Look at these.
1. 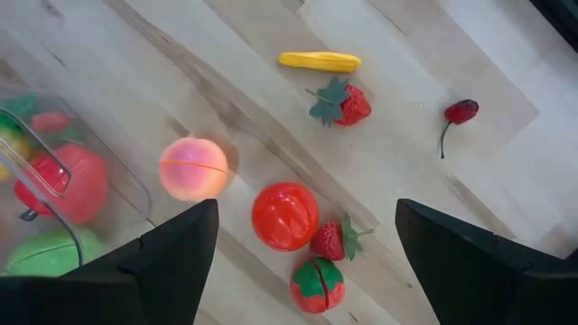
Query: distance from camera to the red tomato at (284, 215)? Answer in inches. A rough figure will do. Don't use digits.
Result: Nine inches
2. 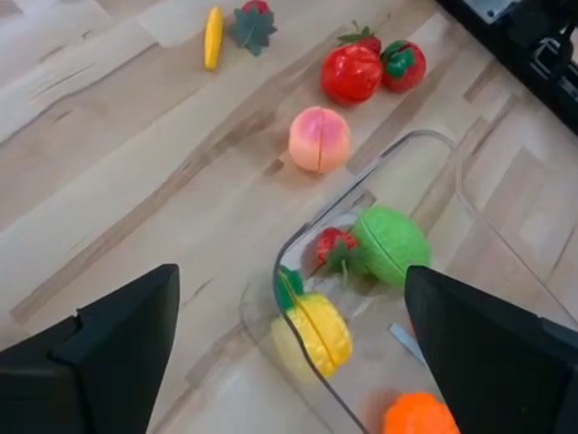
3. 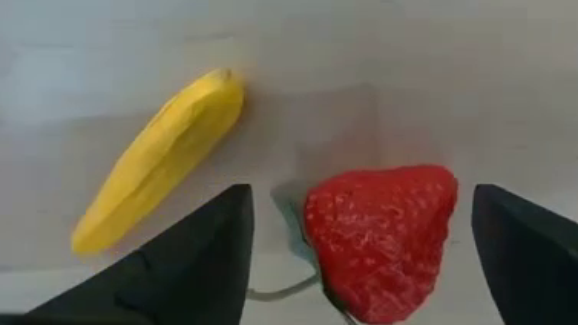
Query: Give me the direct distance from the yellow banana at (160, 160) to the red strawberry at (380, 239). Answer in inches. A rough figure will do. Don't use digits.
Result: Two inches
